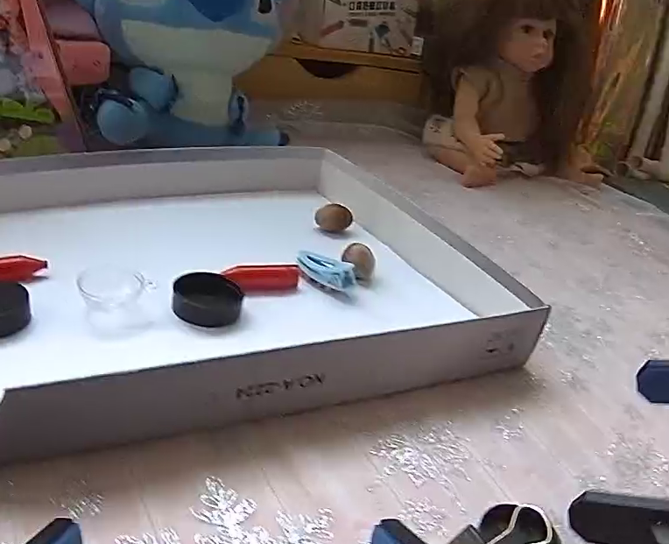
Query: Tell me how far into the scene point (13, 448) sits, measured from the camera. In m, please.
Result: 0.187 m
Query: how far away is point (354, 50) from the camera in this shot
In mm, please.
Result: 659 mm
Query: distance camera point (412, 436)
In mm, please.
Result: 255 mm
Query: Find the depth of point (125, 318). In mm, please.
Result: 284 mm
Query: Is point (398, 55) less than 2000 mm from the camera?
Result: yes
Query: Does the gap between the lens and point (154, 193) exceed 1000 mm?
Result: no
